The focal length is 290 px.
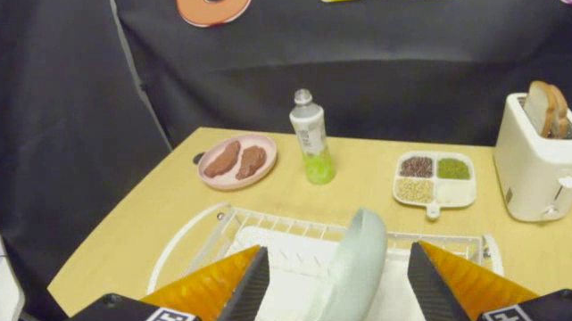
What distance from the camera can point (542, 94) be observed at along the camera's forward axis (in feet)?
1.04

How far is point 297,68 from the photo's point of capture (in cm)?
74.5

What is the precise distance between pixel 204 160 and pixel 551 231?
0.81 metres

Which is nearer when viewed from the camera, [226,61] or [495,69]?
[495,69]

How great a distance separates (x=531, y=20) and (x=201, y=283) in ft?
2.57

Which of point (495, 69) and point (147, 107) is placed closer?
point (495, 69)

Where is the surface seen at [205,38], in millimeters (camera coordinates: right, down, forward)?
(-263, -415, 786)

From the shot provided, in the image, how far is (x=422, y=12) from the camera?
1.708ft

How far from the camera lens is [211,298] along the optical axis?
0.334 ft

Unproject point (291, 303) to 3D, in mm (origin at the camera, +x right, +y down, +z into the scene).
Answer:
(-3, 240, 372)

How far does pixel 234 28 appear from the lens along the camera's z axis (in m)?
0.73

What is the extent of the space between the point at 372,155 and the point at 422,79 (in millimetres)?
255

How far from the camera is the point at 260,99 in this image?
860 mm

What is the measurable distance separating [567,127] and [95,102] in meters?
1.28

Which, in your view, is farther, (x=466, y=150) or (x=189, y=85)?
(x=189, y=85)

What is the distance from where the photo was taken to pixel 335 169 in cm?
64.5

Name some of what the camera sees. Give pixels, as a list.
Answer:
- pale green plate (344,287)
- white wire dish rack (292,277)

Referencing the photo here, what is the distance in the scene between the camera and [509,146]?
15.86 inches
